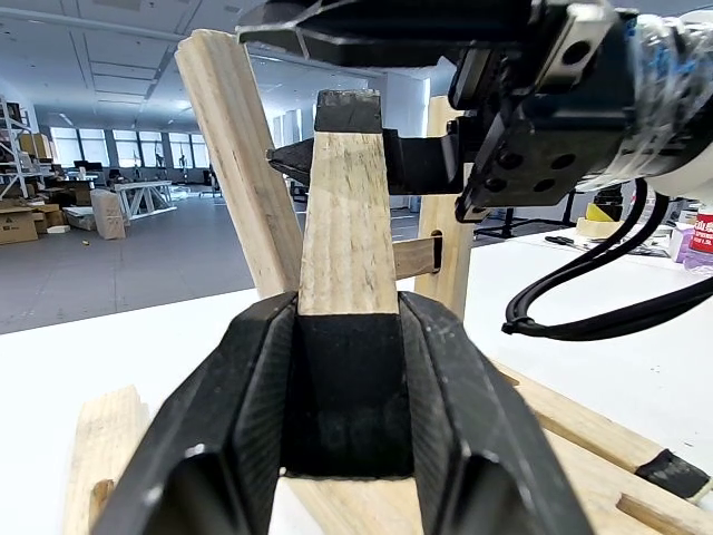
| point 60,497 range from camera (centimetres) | 19 |
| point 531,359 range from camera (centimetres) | 35 |
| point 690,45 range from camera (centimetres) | 11 |
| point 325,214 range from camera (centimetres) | 11 |
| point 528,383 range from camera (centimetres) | 28 |
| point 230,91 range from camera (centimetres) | 14 |
